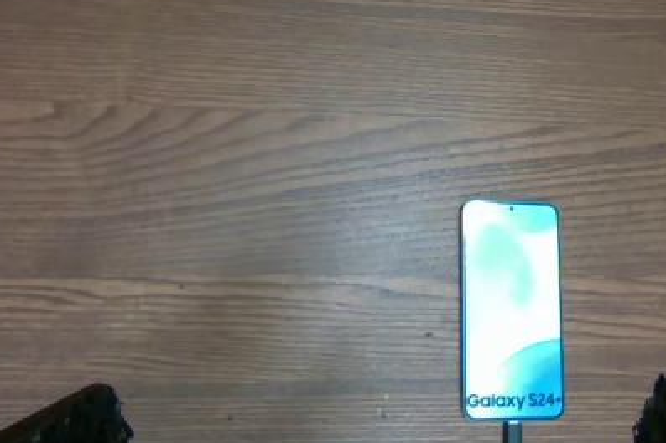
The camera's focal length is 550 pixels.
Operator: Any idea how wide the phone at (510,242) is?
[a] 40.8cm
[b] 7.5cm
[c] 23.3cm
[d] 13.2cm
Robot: [b] 7.5cm
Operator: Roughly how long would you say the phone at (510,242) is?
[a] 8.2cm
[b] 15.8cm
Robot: [b] 15.8cm
